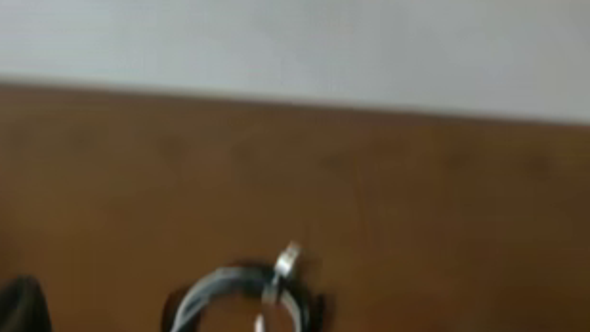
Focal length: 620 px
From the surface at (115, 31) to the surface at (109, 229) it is 27.2cm.
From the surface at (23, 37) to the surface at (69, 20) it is 7.9cm.
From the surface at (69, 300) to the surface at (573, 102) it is 57.4cm.
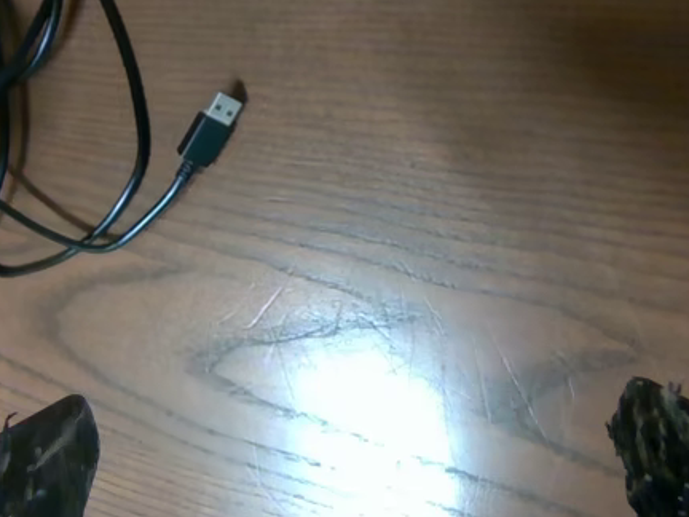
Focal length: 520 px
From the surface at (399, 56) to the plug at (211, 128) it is 8.4cm.
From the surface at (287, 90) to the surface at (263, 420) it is 15.1cm.
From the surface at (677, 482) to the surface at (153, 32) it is 24.6cm.
